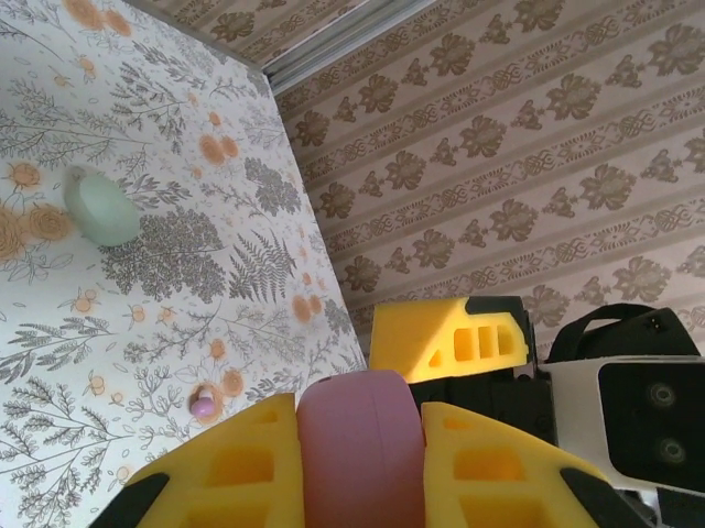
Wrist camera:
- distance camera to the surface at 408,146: 28 inches
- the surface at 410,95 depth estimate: 28 inches
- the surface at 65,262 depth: 13 inches
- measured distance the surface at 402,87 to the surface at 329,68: 6 inches
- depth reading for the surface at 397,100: 28 inches
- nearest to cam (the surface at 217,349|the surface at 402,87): the surface at 217,349
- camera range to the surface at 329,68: 30 inches
